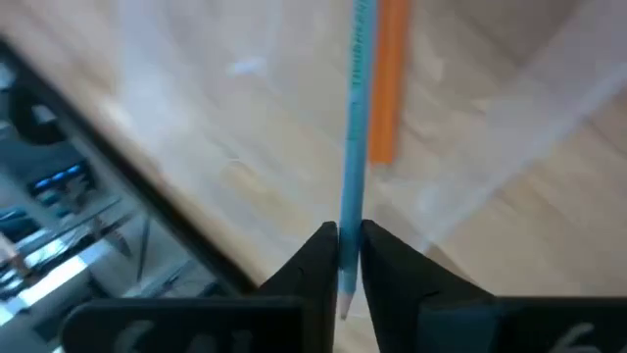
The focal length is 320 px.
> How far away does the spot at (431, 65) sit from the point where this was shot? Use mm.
The depth is 141mm.
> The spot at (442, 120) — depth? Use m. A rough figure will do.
Its depth is about 0.15m.
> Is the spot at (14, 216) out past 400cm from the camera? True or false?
False
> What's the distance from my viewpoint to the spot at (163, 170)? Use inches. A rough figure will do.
The spot at (163, 170) sits about 13in away.
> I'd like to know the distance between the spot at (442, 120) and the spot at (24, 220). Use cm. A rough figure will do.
Just about 348cm.
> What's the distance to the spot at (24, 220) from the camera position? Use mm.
The spot at (24, 220) sits about 2584mm away.
